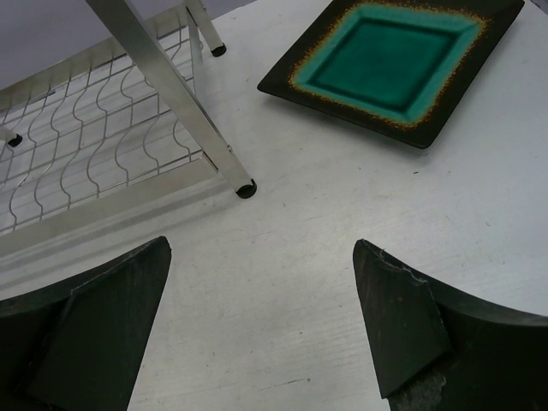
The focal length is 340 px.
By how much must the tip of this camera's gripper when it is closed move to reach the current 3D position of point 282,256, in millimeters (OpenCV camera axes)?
(14, 26, 161)

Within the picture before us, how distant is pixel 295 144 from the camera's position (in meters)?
0.37

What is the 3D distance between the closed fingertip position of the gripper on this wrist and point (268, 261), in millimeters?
167

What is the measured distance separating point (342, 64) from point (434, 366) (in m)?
0.38

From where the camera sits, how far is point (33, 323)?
0.07 metres

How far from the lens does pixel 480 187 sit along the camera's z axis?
0.928ft

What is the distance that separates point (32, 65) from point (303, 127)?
1.751 feet

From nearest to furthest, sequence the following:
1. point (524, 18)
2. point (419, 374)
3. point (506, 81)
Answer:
point (419, 374)
point (506, 81)
point (524, 18)

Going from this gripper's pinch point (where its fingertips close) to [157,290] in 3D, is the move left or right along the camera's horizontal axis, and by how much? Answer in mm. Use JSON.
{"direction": "left", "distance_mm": 42}

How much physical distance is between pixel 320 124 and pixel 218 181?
0.13 metres

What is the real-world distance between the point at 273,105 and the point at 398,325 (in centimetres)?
35.1

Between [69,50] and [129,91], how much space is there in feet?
0.55

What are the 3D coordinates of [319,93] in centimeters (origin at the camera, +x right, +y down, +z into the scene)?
(5.1, -13.0, 37.2)

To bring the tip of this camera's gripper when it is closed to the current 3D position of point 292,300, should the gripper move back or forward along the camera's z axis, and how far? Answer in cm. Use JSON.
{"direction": "forward", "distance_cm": 13.9}

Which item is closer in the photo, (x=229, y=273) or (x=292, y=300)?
(x=292, y=300)

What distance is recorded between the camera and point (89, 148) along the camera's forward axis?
0.49m

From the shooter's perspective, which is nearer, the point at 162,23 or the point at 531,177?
the point at 531,177

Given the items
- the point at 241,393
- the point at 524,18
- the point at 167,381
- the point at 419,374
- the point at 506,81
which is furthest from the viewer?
the point at 524,18

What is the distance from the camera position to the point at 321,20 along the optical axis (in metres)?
0.41

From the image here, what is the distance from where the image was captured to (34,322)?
0.218 feet

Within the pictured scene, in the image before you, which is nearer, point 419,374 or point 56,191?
point 419,374

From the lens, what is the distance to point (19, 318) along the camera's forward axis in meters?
0.06

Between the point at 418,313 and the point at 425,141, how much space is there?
0.803ft

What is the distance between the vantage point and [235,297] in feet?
1.00

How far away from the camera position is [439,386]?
74mm

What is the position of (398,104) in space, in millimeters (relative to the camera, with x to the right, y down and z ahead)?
(124, -106, 333)

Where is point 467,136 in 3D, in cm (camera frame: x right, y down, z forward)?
(17.9, -6.9, 30.8)
